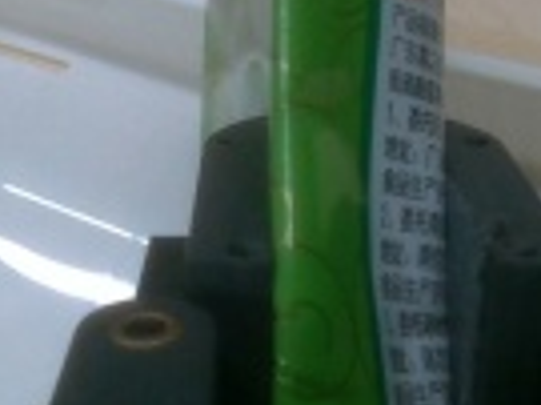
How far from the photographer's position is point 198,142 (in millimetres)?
232

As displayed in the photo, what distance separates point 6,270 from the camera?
23.1cm

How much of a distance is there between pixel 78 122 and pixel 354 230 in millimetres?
179

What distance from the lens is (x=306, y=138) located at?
7.9 centimetres

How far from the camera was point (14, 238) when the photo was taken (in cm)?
23.4

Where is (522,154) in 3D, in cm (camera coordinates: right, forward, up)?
(5.7, 19.8, 1.1)

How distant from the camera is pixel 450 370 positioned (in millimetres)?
83

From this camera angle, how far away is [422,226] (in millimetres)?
83

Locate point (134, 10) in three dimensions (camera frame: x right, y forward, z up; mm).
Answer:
(-35, 220, 50)

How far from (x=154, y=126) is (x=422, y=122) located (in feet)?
0.53

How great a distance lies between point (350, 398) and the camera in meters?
0.08

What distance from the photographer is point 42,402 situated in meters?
0.21

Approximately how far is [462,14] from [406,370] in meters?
0.17

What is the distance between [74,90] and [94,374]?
0.19m

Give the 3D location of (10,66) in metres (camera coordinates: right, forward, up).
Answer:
(-0.078, 0.258, 0.041)

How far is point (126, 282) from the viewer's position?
22.1 cm
